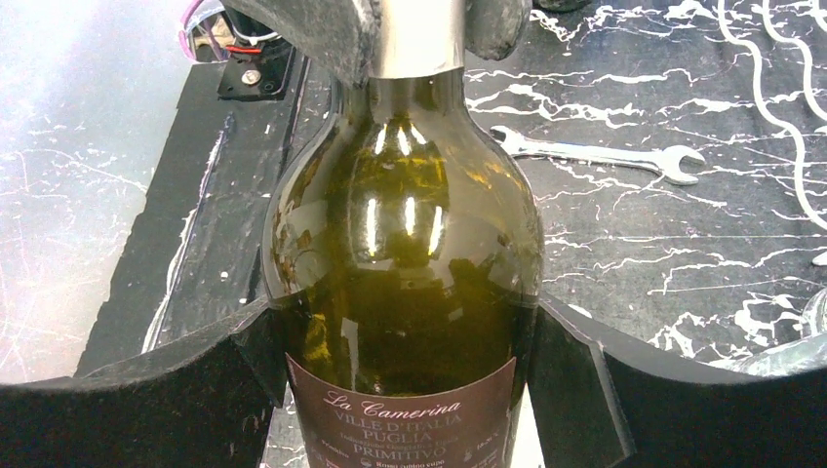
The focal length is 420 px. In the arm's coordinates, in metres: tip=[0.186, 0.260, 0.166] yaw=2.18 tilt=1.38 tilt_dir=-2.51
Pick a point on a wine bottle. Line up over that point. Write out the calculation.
Wine bottle: pixel (403, 233)
Spot straight below the gripper: (408, 292)
Offset right in the picture ≈ 0.004 m
Offset up in the picture ≈ -0.013 m (as if seen from straight overhead; perspective puts the point's pixel above the landing spot)
Picture right, in the arm's axes = (cos(yaw), sin(yaw)) = (cos(2.18), sin(2.18)) = (-0.572, 0.820)
Picture up, in the arm's axes = (-sin(yaw), cos(yaw)) = (-0.820, -0.572)
Move = offset right × picture right + offset up × picture up = 0.004 × (-0.572, 0.820) + (-0.013) × (-0.820, -0.572) = (0.008, 0.011) m
Goal = tip + move = (0.186, 0.260) + (0.008, 0.011) = (0.194, 0.271) m
Distance to move = √(0.008² + 0.011²) = 0.014 m
Already lined up (within 0.02 m)? 0.014 < 0.02, so yes
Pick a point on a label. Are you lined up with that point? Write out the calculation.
Label: pixel (443, 429)
Spot straight below the gripper: (408, 292)
Offset right in the picture ≈ 0.010 m
Offset up in the picture ≈ -0.046 m
Picture right, in the arm's axes = (cos(yaw), sin(yaw)) = (cos(2.18), sin(2.18)) = (-0.572, 0.820)
Picture up, in the arm's axes = (-sin(yaw), cos(yaw)) = (-0.820, -0.572)
Move = offset right × picture right + offset up × picture up = 0.010 × (-0.572, 0.820) + (-0.046) × (-0.820, -0.572) = (0.032, 0.035) m
Goal = tip + move = (0.186, 0.260) + (0.032, 0.035) = (0.218, 0.295) m
Distance to move = √(0.032² + 0.035²) = 0.047 m
Lined up (within 0.02 m)? 0.047 ≥ 0.02, so no
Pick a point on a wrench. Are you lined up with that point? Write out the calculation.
Wrench: pixel (658, 161)
Spot straight below the gripper: (408, 292)
Offset right in the picture ≈ 0.185 m
Offset up in the picture ≈ 0.157 m
Picture right, in the arm's axes = (cos(yaw), sin(yaw)) = (cos(2.18), sin(2.18)) = (-0.572, 0.820)
Picture up, in the arm's axes = (-sin(yaw), cos(yaw)) = (-0.820, -0.572)
Move = offset right × picture right + offset up × picture up = 0.185 × (-0.572, 0.820) + 0.157 × (-0.820, -0.572) = (-0.235, 0.062) m
Goal = tip + move = (0.186, 0.260) + (-0.235, 0.062) = (-0.049, 0.322) m
Distance to move = √((-0.235)² + 0.062²) = 0.243 m
Lined up (within 0.02 m)? 0.243 ≥ 0.02, so no
